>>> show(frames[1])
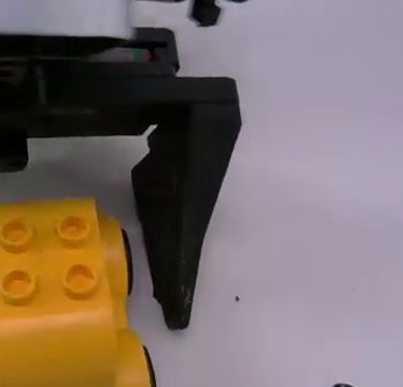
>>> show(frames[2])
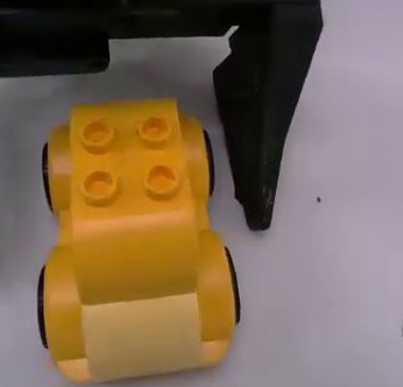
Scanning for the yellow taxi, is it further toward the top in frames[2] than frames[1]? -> Yes.
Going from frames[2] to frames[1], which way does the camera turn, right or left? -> Right.
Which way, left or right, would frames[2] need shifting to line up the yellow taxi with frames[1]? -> Left.
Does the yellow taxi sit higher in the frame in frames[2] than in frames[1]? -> Yes.
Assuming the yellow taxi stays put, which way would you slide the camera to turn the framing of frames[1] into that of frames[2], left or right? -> Left.
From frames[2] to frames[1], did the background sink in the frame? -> Yes.
